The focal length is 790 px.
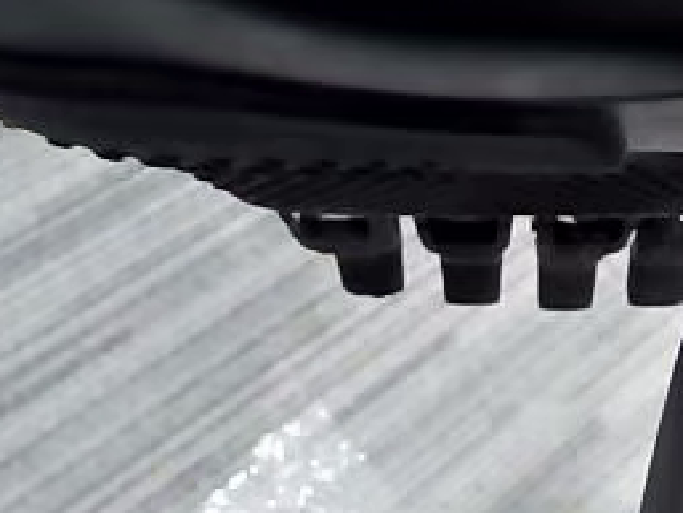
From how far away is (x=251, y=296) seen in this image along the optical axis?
1.986ft

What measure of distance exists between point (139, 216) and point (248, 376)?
5.45 inches

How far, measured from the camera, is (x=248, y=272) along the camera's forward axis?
0.610m

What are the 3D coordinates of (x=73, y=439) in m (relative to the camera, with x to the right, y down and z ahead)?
(-0.177, 0.127, 0.580)

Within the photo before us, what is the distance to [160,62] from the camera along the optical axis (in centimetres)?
5.4

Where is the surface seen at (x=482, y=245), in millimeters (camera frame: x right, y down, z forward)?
(23, -2, 128)

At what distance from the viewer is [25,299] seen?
60.8 cm

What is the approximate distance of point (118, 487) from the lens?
569 mm

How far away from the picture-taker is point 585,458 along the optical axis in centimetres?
57.0

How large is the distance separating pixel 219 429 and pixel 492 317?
214 millimetres

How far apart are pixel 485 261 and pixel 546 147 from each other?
0.280 ft

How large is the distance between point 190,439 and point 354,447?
0.112 metres

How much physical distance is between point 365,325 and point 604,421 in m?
0.199

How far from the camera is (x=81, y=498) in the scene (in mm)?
568

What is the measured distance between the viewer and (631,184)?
0.071m

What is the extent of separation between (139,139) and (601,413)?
56.8 centimetres

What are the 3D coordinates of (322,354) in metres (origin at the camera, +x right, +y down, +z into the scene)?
(-0.013, 0.073, 0.593)

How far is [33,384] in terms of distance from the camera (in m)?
0.592
